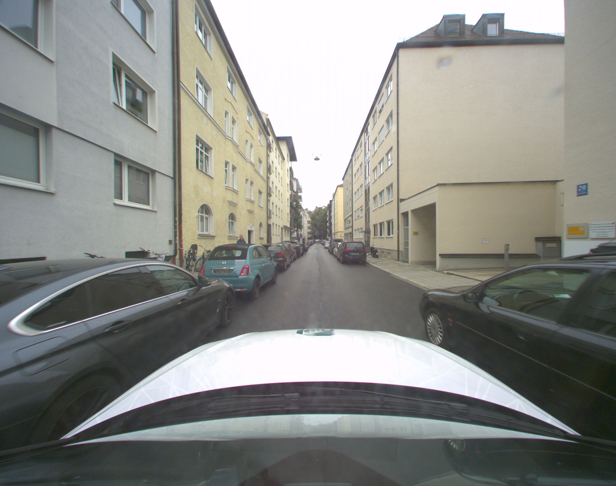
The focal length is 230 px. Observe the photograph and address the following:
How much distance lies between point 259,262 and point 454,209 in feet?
31.1

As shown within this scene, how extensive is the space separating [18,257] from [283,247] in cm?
870

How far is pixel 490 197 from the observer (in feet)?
35.2

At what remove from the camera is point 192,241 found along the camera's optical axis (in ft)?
35.1

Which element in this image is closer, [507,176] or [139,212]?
[139,212]

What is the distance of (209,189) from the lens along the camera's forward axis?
40.8 ft

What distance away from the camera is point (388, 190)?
19185mm

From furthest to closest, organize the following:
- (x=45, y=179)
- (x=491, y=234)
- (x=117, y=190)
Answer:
(x=491, y=234)
(x=117, y=190)
(x=45, y=179)

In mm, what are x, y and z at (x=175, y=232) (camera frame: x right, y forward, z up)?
(-5418, 9120, 363)

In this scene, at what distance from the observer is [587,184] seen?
4983 millimetres

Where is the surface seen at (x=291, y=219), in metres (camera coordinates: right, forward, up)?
(-4.91, 54.74, 5.22)

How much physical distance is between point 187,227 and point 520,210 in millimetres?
15173

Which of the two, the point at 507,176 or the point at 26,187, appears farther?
the point at 507,176

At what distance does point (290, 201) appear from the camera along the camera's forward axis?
150ft

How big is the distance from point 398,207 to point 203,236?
1249 centimetres

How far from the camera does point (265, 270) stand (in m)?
6.96

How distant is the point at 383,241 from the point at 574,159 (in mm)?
14906

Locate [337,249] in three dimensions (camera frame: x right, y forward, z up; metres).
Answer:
(2.34, 21.31, -0.72)

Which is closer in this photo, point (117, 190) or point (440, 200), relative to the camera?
point (117, 190)

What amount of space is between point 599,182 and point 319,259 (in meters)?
15.4

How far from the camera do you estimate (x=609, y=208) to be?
4.64 metres

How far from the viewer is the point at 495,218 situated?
1075 centimetres

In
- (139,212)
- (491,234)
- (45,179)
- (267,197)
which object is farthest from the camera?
(267,197)
